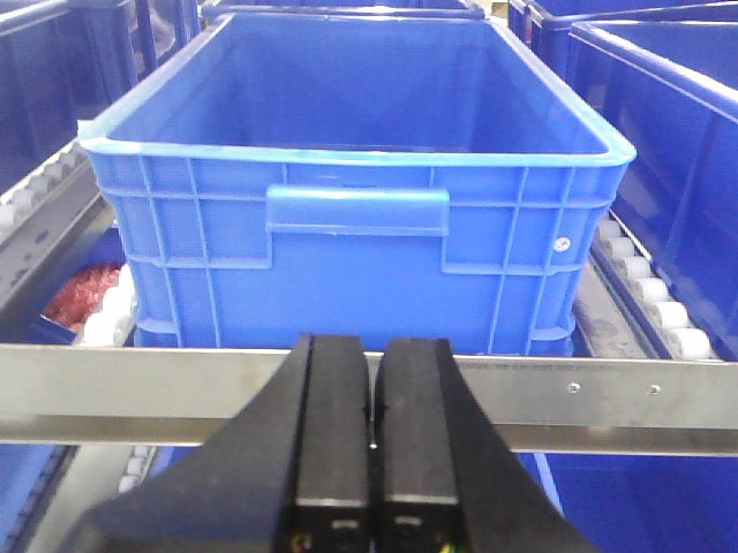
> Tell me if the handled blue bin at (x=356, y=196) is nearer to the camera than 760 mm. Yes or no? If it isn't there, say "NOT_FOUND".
Yes.
